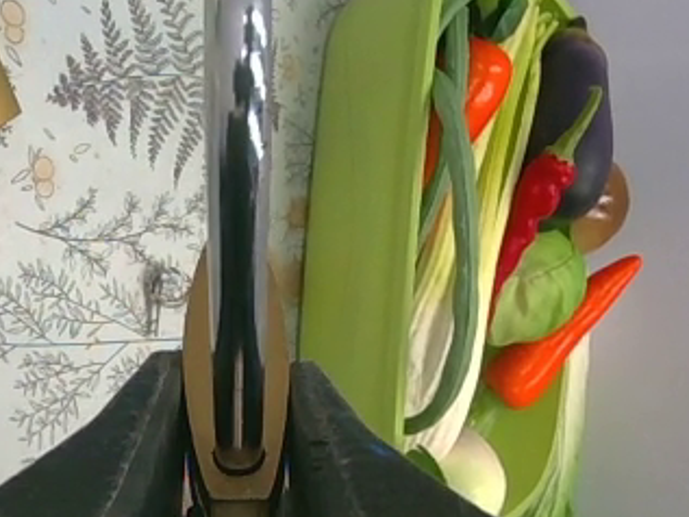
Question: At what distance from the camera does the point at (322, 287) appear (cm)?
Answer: 47.3cm.

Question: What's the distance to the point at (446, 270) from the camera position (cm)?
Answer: 50.8cm.

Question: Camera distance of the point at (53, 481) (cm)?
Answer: 8.7cm.

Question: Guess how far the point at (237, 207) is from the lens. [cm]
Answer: 9.1cm.

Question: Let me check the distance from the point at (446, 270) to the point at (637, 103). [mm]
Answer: 361mm.

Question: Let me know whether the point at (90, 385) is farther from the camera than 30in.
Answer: No.

